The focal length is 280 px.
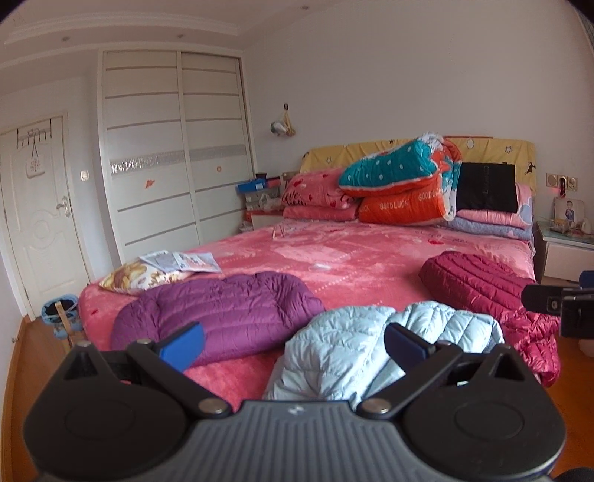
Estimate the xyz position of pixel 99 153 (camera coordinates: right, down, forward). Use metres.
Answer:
(-1.599, -0.880, 1.733)

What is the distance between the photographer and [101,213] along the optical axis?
6.895ft

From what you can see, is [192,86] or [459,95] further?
[192,86]

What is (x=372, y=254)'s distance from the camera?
110.7cm

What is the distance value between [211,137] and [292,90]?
92.0 cm

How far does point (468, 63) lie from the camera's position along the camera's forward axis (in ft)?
3.976

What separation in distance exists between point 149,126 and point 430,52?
2.351m

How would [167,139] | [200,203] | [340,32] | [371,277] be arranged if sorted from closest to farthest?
[371,277] → [340,32] → [167,139] → [200,203]

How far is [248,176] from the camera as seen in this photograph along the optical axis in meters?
2.872

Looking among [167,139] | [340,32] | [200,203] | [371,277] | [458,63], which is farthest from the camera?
[200,203]

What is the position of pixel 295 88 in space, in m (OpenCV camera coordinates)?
(0.010, -1.600, 2.215)

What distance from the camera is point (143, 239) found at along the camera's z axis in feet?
7.096

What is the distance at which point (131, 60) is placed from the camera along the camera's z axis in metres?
1.686

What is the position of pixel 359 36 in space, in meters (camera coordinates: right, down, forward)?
(0.522, -1.808, 1.635)

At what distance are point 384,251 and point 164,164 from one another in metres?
2.046

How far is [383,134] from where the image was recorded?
6.103 feet

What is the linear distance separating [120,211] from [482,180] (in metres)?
2.572

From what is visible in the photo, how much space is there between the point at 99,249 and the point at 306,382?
267.0 cm

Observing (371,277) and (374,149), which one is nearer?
(371,277)

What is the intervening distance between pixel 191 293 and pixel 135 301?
17.2 centimetres

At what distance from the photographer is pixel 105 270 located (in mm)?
2293

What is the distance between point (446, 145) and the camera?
4.343 feet

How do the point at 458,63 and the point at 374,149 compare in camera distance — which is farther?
the point at 374,149
